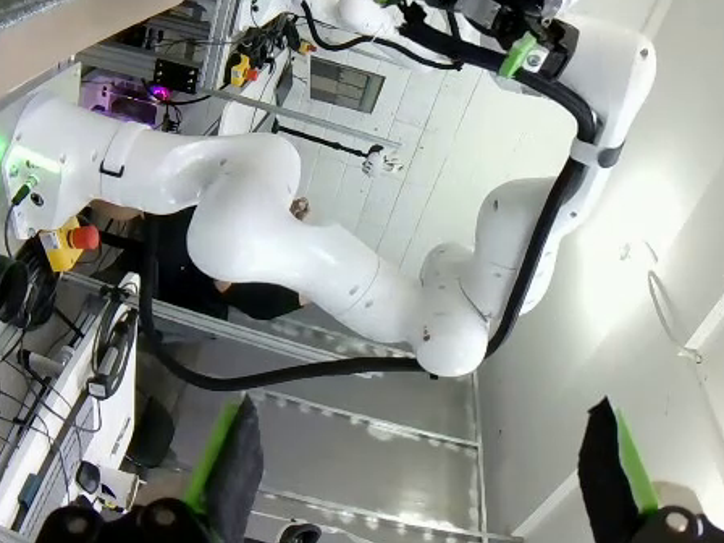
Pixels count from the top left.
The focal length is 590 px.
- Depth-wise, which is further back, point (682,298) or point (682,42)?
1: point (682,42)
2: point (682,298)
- 1: point (682,42)
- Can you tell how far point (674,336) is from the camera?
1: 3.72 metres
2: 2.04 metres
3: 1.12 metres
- 2: 2.04 metres
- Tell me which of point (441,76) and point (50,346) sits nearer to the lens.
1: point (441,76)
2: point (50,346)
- 2: point (50,346)
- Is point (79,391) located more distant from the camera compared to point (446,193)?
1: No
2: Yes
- 1: No
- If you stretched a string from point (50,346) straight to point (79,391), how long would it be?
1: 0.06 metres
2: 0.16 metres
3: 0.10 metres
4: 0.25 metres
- 3: 0.10 metres
